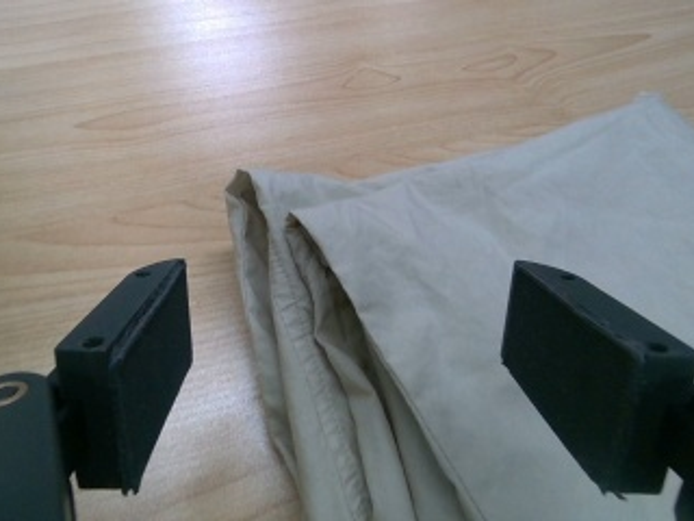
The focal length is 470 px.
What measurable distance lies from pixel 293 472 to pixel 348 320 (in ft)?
0.147

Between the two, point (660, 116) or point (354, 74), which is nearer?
point (660, 116)

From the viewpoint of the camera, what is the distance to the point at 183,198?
0.608 feet

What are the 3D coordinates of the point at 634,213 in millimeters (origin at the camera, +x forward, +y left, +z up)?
(177, -103, 17)

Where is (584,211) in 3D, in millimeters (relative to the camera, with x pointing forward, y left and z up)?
(173, -83, 17)

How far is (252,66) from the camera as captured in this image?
9.25 inches

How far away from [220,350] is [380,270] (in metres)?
0.062

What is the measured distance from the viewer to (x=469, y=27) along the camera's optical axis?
280mm

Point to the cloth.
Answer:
(358, 326)

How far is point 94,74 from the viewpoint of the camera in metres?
0.216

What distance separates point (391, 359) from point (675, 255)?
0.385 feet

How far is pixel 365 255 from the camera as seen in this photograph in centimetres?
13.4

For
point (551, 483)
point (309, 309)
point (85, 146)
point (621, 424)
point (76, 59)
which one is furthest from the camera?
point (76, 59)

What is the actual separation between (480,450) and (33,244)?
164 mm

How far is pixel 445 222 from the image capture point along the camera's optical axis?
0.516 feet

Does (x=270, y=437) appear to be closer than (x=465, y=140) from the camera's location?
Yes

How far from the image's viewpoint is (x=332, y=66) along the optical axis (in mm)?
244

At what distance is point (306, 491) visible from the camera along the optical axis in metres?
0.118
